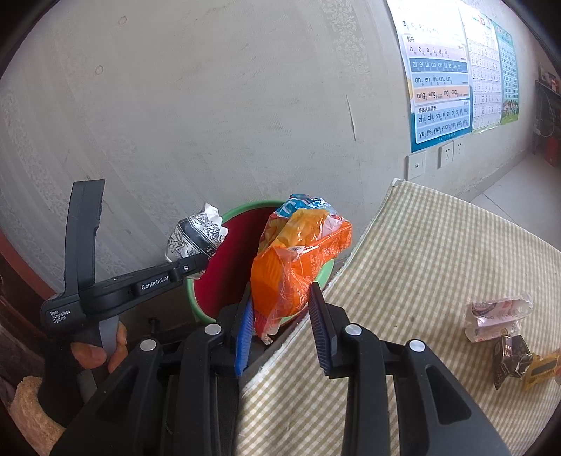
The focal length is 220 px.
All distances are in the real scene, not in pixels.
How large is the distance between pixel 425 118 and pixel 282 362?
0.682 m

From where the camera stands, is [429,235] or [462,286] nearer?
[462,286]

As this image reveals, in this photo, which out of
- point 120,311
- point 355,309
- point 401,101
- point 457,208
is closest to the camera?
point 120,311

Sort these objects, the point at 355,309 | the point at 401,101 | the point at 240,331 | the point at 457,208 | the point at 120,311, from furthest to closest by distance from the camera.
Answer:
the point at 401,101, the point at 457,208, the point at 355,309, the point at 120,311, the point at 240,331

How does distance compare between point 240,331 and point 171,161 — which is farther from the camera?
point 171,161

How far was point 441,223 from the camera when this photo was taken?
0.272m

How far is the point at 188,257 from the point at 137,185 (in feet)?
1.042

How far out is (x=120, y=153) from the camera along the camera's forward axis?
32.6cm

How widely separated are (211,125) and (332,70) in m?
0.270

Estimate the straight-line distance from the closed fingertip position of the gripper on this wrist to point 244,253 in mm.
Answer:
332

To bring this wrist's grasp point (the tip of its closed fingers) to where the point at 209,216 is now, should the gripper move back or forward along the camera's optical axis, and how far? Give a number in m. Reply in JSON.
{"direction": "forward", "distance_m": 0.100}

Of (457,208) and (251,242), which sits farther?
(251,242)

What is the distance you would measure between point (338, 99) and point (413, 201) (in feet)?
0.867

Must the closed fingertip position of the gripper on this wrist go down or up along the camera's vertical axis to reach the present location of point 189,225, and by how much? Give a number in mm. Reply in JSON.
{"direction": "up", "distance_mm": 48}

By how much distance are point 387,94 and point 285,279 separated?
52.9 cm

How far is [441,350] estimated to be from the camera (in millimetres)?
164

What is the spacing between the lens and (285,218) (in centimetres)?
15.3

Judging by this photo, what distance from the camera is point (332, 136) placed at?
438 millimetres

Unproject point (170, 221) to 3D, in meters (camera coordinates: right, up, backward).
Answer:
(-0.260, 0.037, -0.462)

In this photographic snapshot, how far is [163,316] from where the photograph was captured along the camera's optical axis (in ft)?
2.264

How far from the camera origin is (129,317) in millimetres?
654

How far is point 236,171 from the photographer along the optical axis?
0.434m

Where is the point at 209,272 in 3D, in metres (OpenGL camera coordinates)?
(-0.134, -0.068, -0.390)

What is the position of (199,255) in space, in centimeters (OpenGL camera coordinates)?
(-8.5, -2.0, -21.3)

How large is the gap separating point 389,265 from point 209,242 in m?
0.229

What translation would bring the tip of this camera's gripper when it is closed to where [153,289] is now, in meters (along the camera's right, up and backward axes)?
(-0.091, -0.001, -0.002)

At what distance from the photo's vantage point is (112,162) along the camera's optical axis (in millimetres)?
329
